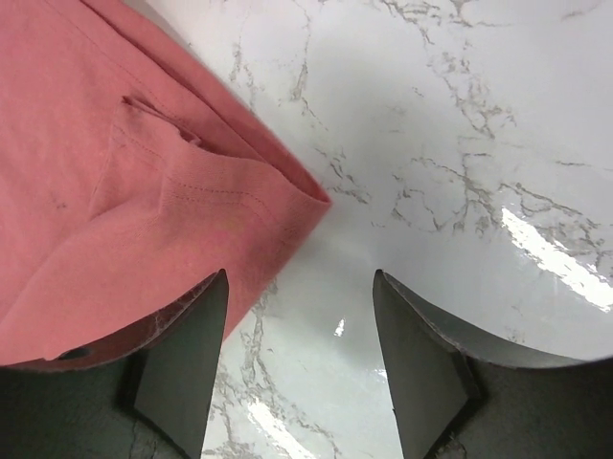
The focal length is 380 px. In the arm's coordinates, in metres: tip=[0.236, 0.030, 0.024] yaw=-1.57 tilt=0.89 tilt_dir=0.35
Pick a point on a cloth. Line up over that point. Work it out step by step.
Cloth: pixel (146, 184)
Going straight down, the gripper lands at: (313, 276)
Error right in the image ≈ -0.086 m
Error up in the image ≈ 0.042 m
Image right, in the arm's axes = (cos(yaw), sin(yaw)) = (cos(-1.57), sin(-1.57)) = (0.001, -1.000)
Image up, in the arm's axes = (-sin(yaw), cos(yaw)) = (1.000, 0.001)
Move = error right * image right + error up * image up = -0.086 * (0.001, -1.000) + 0.042 * (1.000, 0.001) = (0.042, 0.086) m
New position = tip + move = (0.236, 0.030) + (0.042, 0.086) = (0.278, 0.116) m
Distance to move = sqrt(0.042^2 + 0.086^2) = 0.096 m
Lined up already (within 0.02 m)? 0.096 >= 0.02, so no
